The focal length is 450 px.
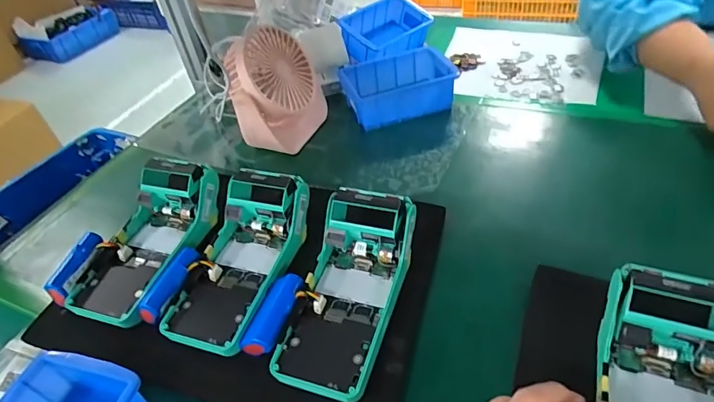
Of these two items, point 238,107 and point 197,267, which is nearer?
point 197,267

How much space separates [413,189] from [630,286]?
0.241 meters

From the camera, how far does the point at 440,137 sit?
56.5cm

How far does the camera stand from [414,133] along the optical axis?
580 mm

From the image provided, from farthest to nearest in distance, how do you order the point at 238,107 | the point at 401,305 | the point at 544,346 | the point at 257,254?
the point at 238,107, the point at 257,254, the point at 401,305, the point at 544,346

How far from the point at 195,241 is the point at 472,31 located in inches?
23.97

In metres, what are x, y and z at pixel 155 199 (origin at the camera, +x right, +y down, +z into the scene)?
(-0.206, -0.002, 0.457)

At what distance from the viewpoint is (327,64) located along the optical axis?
0.672 metres

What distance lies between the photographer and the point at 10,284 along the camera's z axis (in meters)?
0.469

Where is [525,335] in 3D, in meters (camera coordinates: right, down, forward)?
(0.132, 0.106, 0.351)

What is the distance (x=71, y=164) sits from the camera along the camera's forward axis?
905 mm

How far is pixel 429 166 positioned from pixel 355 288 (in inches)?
7.80

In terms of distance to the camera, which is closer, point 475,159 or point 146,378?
point 146,378

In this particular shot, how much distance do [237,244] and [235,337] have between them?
109 millimetres

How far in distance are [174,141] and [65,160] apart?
442 millimetres

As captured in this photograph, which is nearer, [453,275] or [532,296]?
[532,296]

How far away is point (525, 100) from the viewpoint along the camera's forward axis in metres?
0.621

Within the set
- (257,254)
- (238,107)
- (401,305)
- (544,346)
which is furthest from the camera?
(238,107)

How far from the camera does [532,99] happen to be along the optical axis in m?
0.623

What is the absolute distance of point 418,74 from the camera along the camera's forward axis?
2.111 ft

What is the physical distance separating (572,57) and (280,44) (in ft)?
1.479

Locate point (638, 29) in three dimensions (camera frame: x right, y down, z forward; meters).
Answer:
(0.333, -0.203, 0.530)

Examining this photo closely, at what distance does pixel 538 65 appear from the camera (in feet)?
2.247
